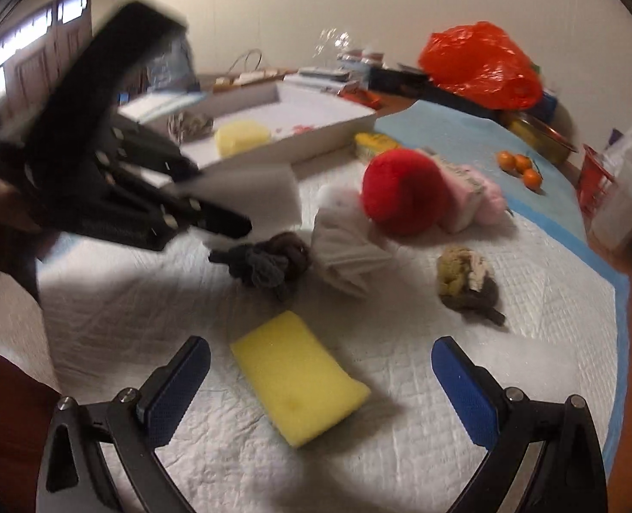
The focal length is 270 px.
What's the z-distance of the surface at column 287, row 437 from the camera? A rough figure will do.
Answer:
9 centimeters.
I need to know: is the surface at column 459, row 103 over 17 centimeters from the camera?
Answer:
Yes.
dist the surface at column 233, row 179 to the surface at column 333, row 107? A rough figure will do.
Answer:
28 centimeters.
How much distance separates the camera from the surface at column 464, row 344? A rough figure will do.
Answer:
15 centimeters.
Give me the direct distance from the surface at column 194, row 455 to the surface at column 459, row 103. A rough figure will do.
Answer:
64 centimeters.
